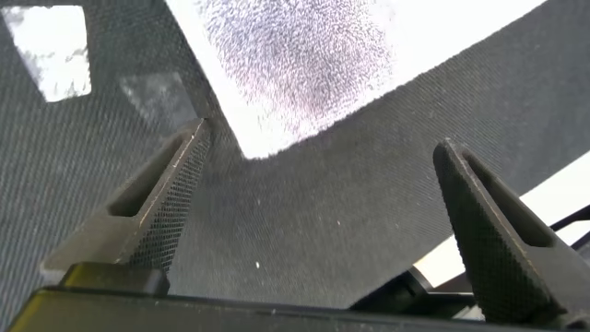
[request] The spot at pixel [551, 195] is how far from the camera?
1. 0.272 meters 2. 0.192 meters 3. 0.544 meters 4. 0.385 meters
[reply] 1
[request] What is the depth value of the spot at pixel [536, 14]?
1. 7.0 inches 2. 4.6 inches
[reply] 1
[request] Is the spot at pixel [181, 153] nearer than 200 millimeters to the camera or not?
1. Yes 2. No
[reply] 1
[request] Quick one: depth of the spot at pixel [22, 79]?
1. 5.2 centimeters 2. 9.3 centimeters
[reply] 2
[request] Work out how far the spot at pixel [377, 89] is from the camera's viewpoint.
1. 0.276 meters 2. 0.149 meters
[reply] 2
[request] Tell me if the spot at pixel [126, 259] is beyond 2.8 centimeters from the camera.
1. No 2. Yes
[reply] 2
